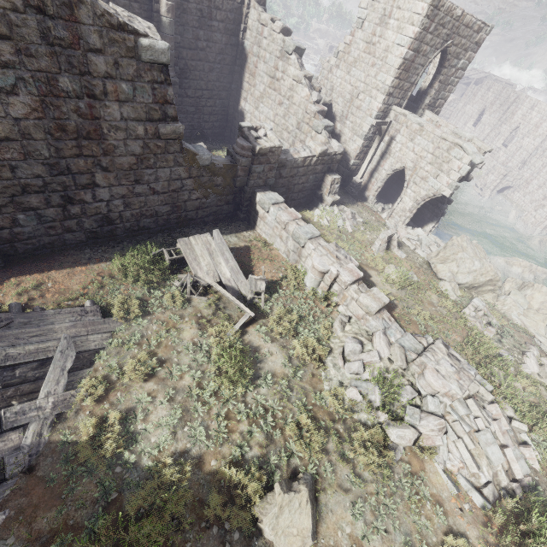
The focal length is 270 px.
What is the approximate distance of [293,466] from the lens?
232 inches

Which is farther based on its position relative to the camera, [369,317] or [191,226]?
[191,226]

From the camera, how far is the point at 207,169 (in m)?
9.95

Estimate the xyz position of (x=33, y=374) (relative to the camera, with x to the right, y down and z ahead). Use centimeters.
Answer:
(-497, 210, 567)

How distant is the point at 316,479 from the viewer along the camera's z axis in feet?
19.1

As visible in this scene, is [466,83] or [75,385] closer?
[75,385]

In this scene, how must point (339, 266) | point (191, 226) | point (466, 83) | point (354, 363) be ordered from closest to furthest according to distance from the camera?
point (354, 363) < point (339, 266) < point (191, 226) < point (466, 83)

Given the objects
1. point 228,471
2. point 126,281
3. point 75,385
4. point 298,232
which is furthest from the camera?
point 298,232

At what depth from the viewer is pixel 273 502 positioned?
16.9ft

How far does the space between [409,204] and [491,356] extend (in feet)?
32.4

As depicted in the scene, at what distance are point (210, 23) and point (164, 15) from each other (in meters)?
2.78

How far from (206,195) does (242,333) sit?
581 cm

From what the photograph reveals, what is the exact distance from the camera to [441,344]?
809 centimetres

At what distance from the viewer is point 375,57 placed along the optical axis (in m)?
15.4

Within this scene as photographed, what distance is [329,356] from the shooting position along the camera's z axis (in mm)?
7840

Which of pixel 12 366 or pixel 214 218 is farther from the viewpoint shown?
pixel 214 218

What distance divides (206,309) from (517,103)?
2023 inches

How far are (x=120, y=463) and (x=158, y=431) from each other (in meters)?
0.81

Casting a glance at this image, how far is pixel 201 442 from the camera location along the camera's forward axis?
5.75 meters

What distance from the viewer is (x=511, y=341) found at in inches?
423

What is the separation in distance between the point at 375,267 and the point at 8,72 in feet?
41.7

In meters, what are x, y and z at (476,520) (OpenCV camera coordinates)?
(4.41, 5.35, 5.94)

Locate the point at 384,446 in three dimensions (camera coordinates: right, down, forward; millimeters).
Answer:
(2681, 4192, 6625)
